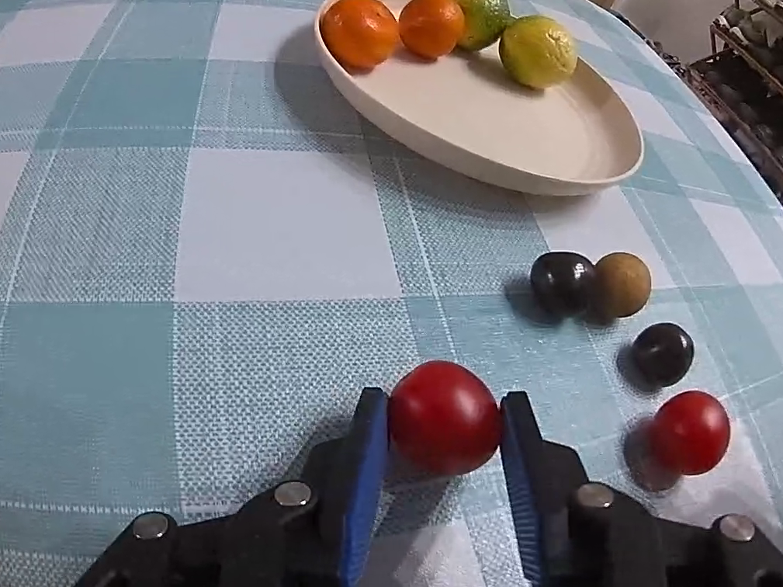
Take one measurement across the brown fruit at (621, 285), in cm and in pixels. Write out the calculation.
Actual span ≈ 2.5 cm
Edges: (621, 252), (621, 318)
Apparent span = 318 - 252 = 66 px
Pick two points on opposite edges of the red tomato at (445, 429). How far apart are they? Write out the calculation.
Actual span ≈ 2.9 cm
Edges: (440, 360), (449, 475)
Apparent span = √((449 - 440)² + (475 - 360)²) = 115 px
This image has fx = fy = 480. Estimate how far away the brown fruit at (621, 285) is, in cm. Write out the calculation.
Depth = focal length · actual span / apparent span = 480 · 2.5 / 66 = 18.2 cm
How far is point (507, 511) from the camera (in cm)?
12.4
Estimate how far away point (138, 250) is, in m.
0.128
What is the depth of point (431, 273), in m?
0.167
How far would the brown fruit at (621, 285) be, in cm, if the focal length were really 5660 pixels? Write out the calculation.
Depth = focal length · actual span / apparent span = 5660 · 2.5 / 66 = 214.4 cm
